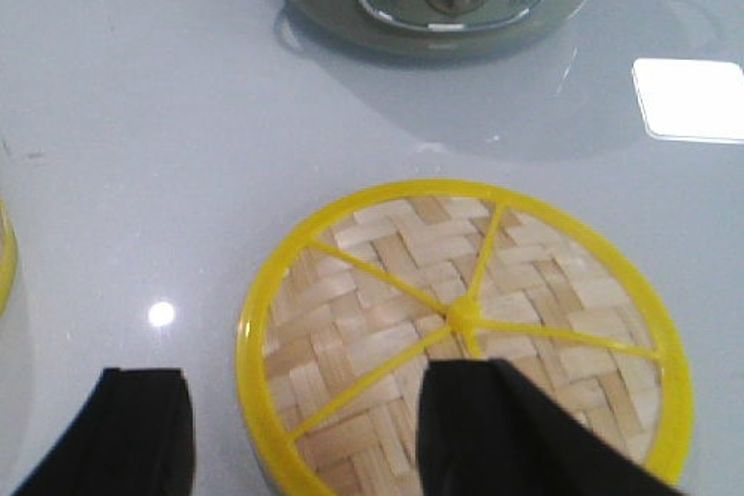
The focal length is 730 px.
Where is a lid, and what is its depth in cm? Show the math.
Location: (408, 274)
Opposite edges: (257, 452), (643, 278)
Apparent span = √((643 − 257)² + (452 − 278)²) = 423 px
Real span ≈ 21.8 cm
Distance from the camera = focal length × real span / apparent span = 730 × 21.8 / 423 = 37.6 cm
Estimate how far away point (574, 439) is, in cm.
8.7
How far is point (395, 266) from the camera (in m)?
0.379
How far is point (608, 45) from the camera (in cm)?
53.2
